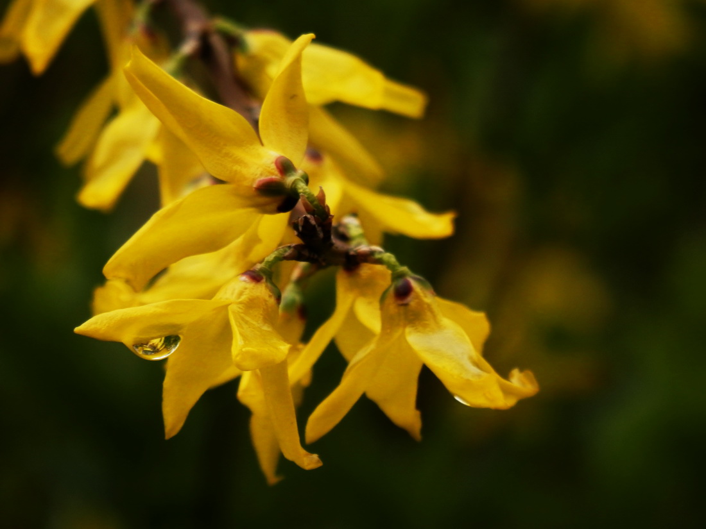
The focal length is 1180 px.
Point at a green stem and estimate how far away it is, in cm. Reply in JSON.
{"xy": [310, 197], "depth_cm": 11.4}
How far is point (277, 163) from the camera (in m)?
0.117
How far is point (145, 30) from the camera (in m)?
0.162
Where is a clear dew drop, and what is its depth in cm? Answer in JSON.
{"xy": [157, 347], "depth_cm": 11.2}
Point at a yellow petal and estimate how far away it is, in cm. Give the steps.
Pixel: (328, 76)
Endpoints: (239, 54), (425, 104)
Size in pixels = sqrt((425 - 239)^2 + (104 - 54)^2) = 193 px
Actual size ≈ 2.4 cm
Distance = focal length * actual size / size in pixels = 1180 * 2.4 / 193 = 14.7 cm
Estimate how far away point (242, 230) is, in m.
0.119
